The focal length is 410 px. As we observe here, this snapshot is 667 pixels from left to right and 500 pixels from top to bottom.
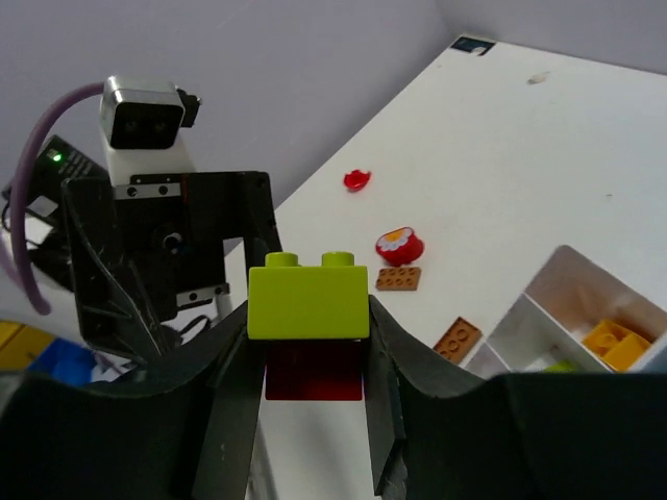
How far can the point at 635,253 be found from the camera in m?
0.408

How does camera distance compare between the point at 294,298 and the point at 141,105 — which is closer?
the point at 294,298

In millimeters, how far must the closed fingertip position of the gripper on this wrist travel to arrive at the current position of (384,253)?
437

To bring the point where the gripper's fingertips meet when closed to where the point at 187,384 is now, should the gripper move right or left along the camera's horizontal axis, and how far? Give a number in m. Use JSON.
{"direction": "left", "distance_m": 0.018}

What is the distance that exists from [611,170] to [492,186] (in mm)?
140

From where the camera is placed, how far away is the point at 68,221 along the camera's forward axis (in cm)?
23.1

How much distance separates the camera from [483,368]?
0.373 metres

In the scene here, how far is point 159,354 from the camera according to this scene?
20.7 centimetres

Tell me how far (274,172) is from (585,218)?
61.1cm

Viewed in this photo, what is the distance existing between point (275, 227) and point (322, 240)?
0.437 metres

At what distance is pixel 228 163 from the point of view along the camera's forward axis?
0.841 m

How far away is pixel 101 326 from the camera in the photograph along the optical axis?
0.810 ft

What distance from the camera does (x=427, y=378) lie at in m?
0.073

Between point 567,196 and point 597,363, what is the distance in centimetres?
27.1

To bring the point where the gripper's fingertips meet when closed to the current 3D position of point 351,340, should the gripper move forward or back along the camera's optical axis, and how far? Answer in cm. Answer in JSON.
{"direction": "back", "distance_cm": 3.4}

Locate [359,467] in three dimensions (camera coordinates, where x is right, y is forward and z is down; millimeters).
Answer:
(29, 463, 241)

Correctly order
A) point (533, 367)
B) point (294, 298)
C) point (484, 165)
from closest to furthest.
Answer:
1. point (294, 298)
2. point (533, 367)
3. point (484, 165)

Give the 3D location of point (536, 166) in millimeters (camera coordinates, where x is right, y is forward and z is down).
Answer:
(269, 540, -120)

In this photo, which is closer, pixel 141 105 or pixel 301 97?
pixel 141 105

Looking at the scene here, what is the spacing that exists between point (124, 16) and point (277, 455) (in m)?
0.716

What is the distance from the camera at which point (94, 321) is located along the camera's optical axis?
24.6 centimetres

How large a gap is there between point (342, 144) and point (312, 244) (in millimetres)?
287

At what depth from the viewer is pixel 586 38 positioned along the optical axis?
55.9 cm

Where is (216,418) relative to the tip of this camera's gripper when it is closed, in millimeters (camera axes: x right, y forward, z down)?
(-16, -72, 15)

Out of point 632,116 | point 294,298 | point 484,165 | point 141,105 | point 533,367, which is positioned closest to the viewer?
point 294,298

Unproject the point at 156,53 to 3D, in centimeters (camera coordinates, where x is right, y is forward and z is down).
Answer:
(-30.6, 69.8, -35.0)

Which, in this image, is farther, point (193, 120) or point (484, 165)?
point (484, 165)
